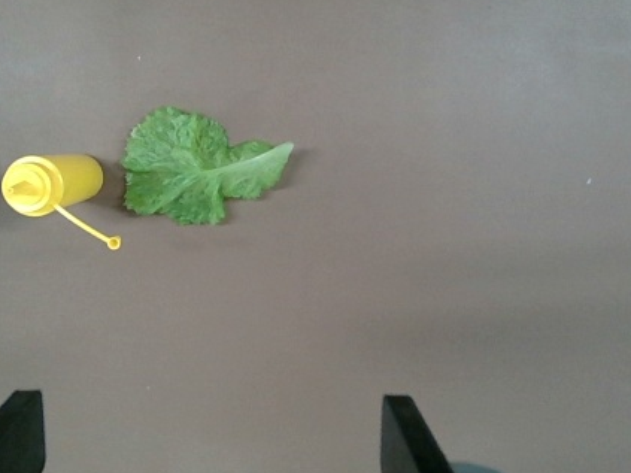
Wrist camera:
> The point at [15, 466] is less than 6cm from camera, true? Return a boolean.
false
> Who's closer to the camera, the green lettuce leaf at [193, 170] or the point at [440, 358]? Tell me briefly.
Closer: the green lettuce leaf at [193, 170]
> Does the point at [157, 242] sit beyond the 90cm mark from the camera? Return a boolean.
false
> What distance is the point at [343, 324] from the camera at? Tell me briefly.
Approximately 62.3cm.
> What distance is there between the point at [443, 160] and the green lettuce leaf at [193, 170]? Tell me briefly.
25.6cm
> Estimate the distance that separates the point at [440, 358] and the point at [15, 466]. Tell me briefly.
approx 55.5cm
